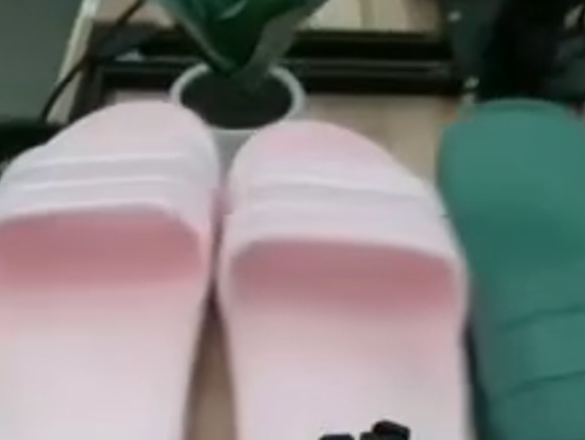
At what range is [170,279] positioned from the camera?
1.092 feet

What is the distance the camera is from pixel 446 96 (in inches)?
30.49

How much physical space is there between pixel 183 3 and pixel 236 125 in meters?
0.10

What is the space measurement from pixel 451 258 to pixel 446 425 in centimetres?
6.4

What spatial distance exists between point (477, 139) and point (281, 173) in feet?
0.36

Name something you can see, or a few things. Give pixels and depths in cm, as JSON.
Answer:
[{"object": "pink slides", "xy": [313, 343], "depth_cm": 32.1}]

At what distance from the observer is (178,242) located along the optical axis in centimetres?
33.0

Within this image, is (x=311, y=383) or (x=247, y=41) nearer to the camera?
(x=311, y=383)

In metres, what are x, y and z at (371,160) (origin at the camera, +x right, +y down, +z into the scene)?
(0.034, -0.025, 0.383)

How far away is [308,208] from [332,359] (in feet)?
0.20

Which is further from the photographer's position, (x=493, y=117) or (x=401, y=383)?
(x=493, y=117)

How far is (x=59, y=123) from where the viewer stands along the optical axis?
0.63 m

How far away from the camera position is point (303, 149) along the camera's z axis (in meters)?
0.39

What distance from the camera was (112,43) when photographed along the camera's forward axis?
30.04 inches

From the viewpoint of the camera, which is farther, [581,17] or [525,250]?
[581,17]

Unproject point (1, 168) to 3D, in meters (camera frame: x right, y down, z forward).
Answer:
(-0.217, -0.037, 0.641)

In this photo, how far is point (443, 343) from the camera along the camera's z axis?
1.066 ft

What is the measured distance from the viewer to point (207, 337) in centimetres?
34.1
